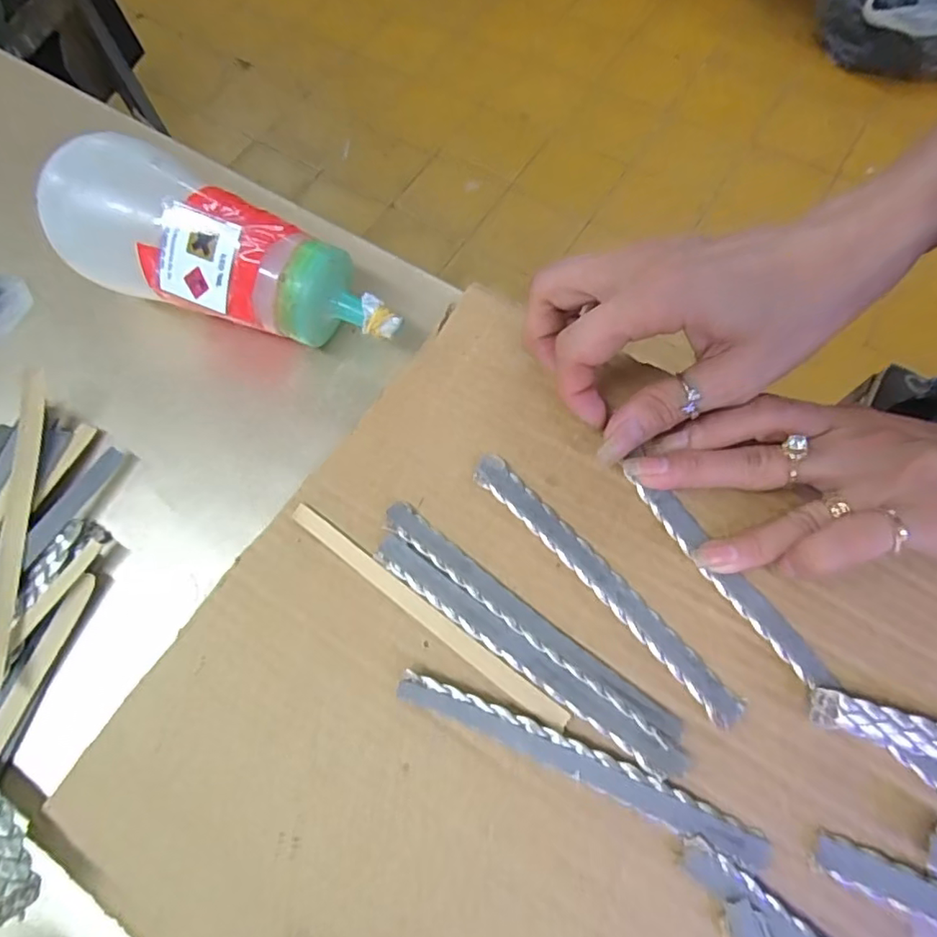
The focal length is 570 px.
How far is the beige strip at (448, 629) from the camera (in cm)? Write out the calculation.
Opposite edges: (294, 510), (564, 726)
True span ≈ 13.6 cm
Span in the image = sqrt((564 - 294)^2 + (726 - 510)^2) = 346 px
Depth = focal length * true span / span in the image = 570 * 13.6 / 346 = 22.4 cm
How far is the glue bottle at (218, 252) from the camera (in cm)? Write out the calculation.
Opposite edges: (52, 153), (390, 337)
True span ≈ 17.4 cm
Span in the image = sqrt((390 - 52)^2 + (337 - 153)^2) = 385 px
Depth = focal length * true span / span in the image = 570 * 17.4 / 385 = 25.8 cm
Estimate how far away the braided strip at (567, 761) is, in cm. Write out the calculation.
Opposite edges: (405, 676), (768, 857)
True span ≈ 14.4 cm
Span in the image = sqrt((768 - 405)^2 + (857 - 676)^2) = 406 px
Depth = focal length * true span / span in the image = 570 * 14.4 / 406 = 20.2 cm
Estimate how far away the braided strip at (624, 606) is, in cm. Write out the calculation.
Opposite edges: (481, 459), (736, 720)
True span ≈ 14.5 cm
Span in the image = sqrt((736 - 481)^2 + (720 - 459)^2) = 365 px
Depth = focal length * true span / span in the image = 570 * 14.5 / 365 = 22.6 cm
